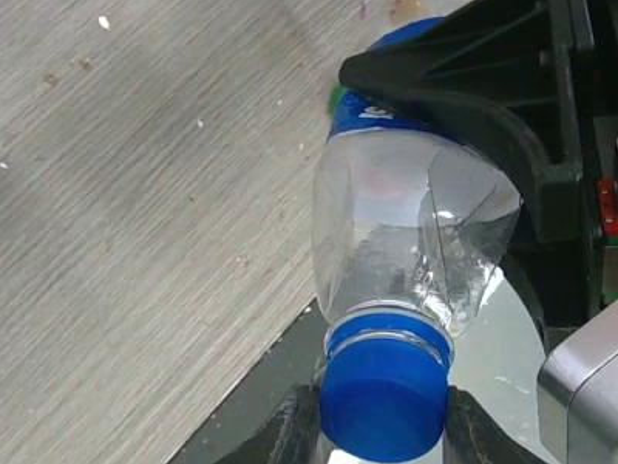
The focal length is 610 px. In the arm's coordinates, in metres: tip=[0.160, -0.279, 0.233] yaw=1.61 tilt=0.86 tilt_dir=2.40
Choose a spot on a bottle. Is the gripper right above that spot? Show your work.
Bottle: pixel (414, 212)
Going straight down, the gripper lands at: (112, 255)
Gap right in the image: about 0.026 m
Gap up in the image: about 0.040 m
Image right, in the arm's axes = (cos(yaw), sin(yaw)) = (cos(1.61), sin(1.61)) = (-0.039, 0.999)
Image up, in the arm's axes = (-sin(yaw), cos(yaw)) = (-0.999, -0.039)
Move = gap right * image right + gap up * image up = 0.026 * (-0.039, 0.999) + 0.040 * (-0.999, -0.039) = (-0.041, 0.024) m
Target = tip + move = (0.160, -0.279) + (-0.041, 0.024) = (0.119, -0.255) m
Length of the move = sqrt((-0.041)^2 + 0.024^2) = 0.048 m
Lined up (within 0.02 m)? 0.048 >= 0.02, so no
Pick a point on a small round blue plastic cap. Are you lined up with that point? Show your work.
Small round blue plastic cap: pixel (383, 393)
Going straight down, the gripper lands at: (112, 255)
Gap right in the image: about -0.013 m, after correcting for the viewing angle (in raw pixels, the point is right of the landing spot)
Gap up in the image: about 0.010 m, after correcting for the viewing angle (in raw pixels, the point is below the landing spot)
Image right, in the arm's axes = (cos(yaw), sin(yaw)) = (cos(1.61), sin(1.61)) = (-0.039, 0.999)
Image up, in the arm's axes = (-sin(yaw), cos(yaw)) = (-0.999, -0.039)
Move = gap right * image right + gap up * image up = -0.013 * (-0.039, 0.999) + 0.010 * (-0.999, -0.039) = (-0.009, -0.013) m
Target = tip + move = (0.160, -0.279) + (-0.009, -0.013) = (0.151, -0.292) m
Length of the move = sqrt((-0.009)^2 + (-0.013)^2) = 0.016 m
Lined up (within 0.02 m)? 0.016 < 0.02, so yes
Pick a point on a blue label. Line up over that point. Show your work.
Blue label: pixel (356, 115)
Going straight down, the gripper lands at: (112, 255)
Gap right in the image: about 0.043 m
Gap up in the image: about 0.066 m
Image right, in the arm's axes = (cos(yaw), sin(yaw)) = (cos(1.61), sin(1.61)) = (-0.039, 0.999)
Image up, in the arm's axes = (-sin(yaw), cos(yaw)) = (-0.999, -0.039)
Move = gap right * image right + gap up * image up = 0.043 * (-0.039, 0.999) + 0.066 * (-0.999, -0.039) = (-0.068, 0.040) m
Target = tip + move = (0.160, -0.279) + (-0.068, 0.040) = (0.092, -0.239) m
Length of the move = sqrt((-0.068)^2 + 0.040^2) = 0.079 m
Already lined up (within 0.02 m)? 0.079 >= 0.02, so no
